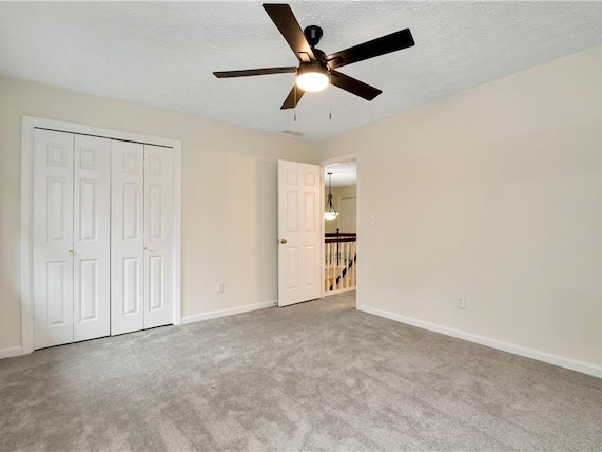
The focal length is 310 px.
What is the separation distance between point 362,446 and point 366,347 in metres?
1.28

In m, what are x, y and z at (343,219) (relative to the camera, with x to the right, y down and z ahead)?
(1.33, -0.22, 9.63)

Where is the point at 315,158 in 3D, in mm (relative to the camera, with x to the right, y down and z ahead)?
(231, -1043, 4782)

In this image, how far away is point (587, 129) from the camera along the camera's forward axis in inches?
90.3

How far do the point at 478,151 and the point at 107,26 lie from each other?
3.13m

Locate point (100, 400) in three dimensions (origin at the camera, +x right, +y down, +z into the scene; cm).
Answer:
(-128, 112, 199)

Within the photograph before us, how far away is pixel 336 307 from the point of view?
4.17 m

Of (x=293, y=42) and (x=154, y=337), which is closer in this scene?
(x=293, y=42)

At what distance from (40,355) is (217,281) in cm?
171

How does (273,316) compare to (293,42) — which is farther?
(273,316)

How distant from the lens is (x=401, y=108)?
11.2 ft

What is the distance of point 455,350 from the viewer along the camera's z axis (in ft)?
8.98

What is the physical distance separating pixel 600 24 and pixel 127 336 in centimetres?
460

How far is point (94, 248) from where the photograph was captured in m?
3.06

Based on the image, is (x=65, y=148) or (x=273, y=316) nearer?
(x=65, y=148)

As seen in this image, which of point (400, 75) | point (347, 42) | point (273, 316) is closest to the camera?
point (347, 42)

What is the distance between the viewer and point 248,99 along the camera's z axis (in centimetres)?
313

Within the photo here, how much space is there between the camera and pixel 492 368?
2385 mm

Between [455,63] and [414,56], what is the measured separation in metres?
0.39

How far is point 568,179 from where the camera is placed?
93.7 inches

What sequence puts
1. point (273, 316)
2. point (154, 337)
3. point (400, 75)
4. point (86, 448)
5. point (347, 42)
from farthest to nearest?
point (273, 316), point (154, 337), point (400, 75), point (347, 42), point (86, 448)

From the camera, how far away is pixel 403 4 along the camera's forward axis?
1.79 m

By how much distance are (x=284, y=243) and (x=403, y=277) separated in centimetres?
161
